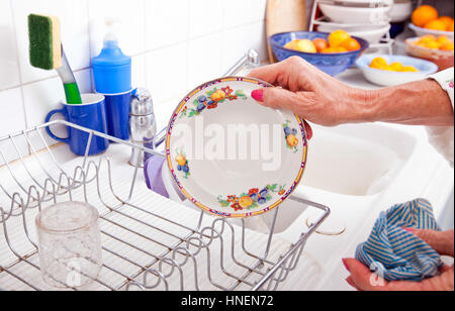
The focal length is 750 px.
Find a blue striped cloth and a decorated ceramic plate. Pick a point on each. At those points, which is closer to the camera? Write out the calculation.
Blue striped cloth: pixel (401, 243), depth ~ 87.8 cm
Decorated ceramic plate: pixel (235, 149), depth ~ 105.5 cm
Depths: 87.8 < 105.5
Closer to the camera: blue striped cloth
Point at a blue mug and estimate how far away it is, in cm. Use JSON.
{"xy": [84, 119], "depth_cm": 115.5}
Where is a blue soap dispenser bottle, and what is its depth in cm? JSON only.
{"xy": [111, 66], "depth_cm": 117.8}
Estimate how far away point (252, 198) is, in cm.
100.4
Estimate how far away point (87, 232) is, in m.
0.908
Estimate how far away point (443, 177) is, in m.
1.235
